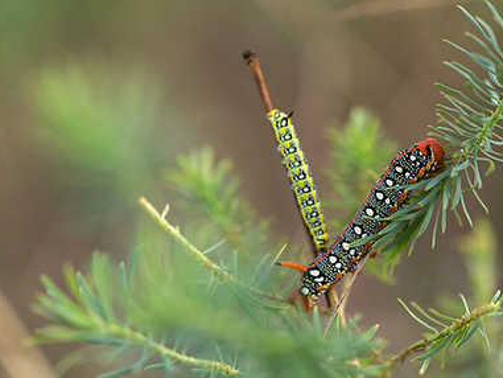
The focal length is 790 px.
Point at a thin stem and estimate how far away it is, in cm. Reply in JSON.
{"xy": [196, 250], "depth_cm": 23.7}
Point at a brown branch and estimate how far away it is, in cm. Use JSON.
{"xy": [259, 78], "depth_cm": 26.6}
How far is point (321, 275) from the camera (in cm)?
25.7
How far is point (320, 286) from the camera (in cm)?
25.8
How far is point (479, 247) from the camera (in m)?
0.336
